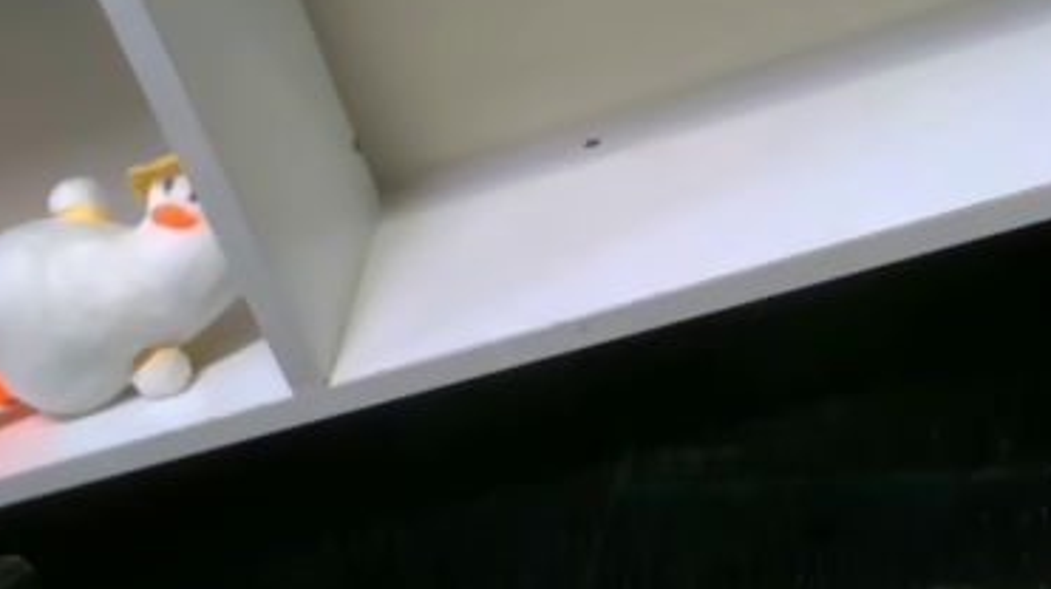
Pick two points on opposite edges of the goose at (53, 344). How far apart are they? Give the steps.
True span ≈ 7.2 cm
Opposite edges: (19, 226), (73, 414)
Apparent span = sqrt((73 - 19)^2 + (414 - 226)^2) = 196 px
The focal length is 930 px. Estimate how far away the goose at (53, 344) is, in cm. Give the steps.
Depth = focal length * true span / apparent span = 930 * 7.2 / 196 = 34.2 cm
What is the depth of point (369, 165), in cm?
44.7
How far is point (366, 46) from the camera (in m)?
0.42
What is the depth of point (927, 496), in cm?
28.8
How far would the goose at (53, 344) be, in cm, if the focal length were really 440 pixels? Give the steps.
Depth = focal length * true span / apparent span = 440 * 7.2 / 196 = 16.2 cm
